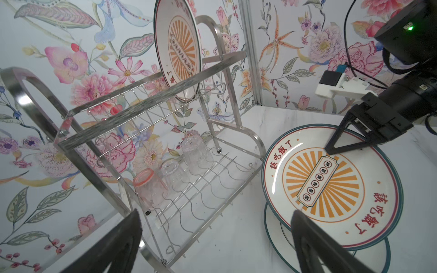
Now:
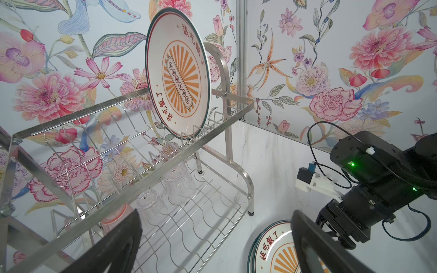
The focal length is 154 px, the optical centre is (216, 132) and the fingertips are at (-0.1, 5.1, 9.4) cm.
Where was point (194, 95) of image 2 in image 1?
[192, 58]
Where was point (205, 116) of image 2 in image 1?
[200, 67]
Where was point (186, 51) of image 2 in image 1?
[181, 22]
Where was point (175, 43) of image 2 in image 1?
[174, 20]
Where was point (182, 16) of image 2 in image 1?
out of view
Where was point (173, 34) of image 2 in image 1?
[171, 12]
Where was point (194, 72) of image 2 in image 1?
[191, 40]
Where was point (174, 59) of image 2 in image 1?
[175, 35]
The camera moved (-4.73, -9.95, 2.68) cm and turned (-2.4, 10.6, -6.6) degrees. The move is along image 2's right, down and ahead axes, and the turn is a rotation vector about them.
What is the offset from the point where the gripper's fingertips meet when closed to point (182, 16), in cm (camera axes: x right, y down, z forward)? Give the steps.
Same point in image 1: out of view, so can't triangulate
Estimated depth ≈ 20.7 cm
Right of the camera ≈ -4.5 cm
Down from the camera ≈ -14.7 cm
Offset = (right, down, depth) - fingertips = (-4.5, -14.7, 20.7) - (-0.1, 5.1, 9.4) = (-4.4, -19.8, 11.3) cm
Between the fingers? no
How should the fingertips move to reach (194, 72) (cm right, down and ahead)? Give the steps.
Same point in image 1: (191, 40)
Lens distortion: small
Without the rotation = (191, 40) rotated by (2.4, -10.6, 6.6) degrees = (172, 23)
Parallax in y = 23 - 72 = -49 px
Pixels from centre = 23 - 132 = -109 px
Depth = (focal length × move down - pixels from centre × move ahead) / parallax = (154 × (-9.95) - (-109) × 2.68) / (-49) = (-1532.3 - (-292.12)) / (-49) = -1240.18 / (-49) = 25.3 cm
Right of the camera ≈ -3.6 cm
Down from the camera ≈ -9.2 cm
Offset = (right, down, depth) - fingertips = (-3.6, -9.2, 25.3) - (-0.1, 5.1, 9.4) = (-3.5, -14.3, 15.9) cm
Between the fingers? no
